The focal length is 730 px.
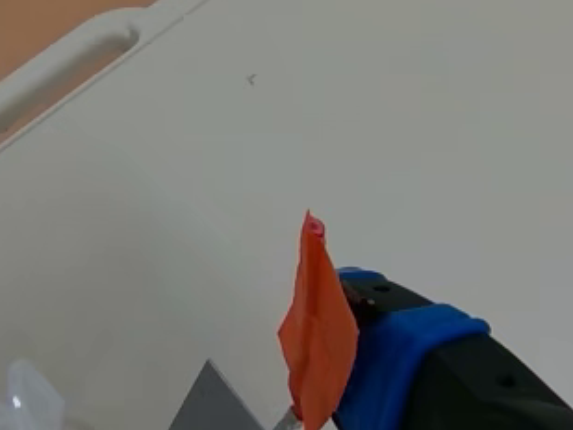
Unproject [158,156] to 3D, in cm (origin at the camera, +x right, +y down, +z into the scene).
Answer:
(-5.8, -2.6, 32.8)

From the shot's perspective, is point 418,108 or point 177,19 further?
point 177,19

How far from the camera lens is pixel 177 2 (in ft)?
1.227

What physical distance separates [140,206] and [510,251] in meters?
0.154

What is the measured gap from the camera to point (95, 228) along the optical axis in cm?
30.9

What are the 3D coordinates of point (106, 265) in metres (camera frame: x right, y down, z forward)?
(-0.076, 0.021, 0.300)

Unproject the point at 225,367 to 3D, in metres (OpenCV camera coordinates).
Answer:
(-0.024, 0.059, 0.277)

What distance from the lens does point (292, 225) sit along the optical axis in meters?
0.309

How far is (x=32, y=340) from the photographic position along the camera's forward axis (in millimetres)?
282

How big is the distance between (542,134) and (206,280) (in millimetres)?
157

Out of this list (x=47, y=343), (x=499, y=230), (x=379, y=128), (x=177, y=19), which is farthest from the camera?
(x=177, y=19)

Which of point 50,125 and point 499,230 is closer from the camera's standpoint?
point 499,230

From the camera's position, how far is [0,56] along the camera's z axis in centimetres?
65.9

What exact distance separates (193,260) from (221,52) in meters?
0.112

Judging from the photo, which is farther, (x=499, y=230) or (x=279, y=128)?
(x=279, y=128)

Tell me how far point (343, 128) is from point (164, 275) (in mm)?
105

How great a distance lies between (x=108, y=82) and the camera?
1.147 feet

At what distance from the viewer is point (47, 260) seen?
0.300 metres

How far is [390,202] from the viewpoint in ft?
1.031

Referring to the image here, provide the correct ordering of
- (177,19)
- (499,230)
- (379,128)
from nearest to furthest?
(499,230)
(379,128)
(177,19)

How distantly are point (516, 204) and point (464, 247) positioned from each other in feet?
0.098

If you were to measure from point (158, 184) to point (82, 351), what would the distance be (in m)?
0.083

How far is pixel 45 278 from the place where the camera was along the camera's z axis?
0.296m
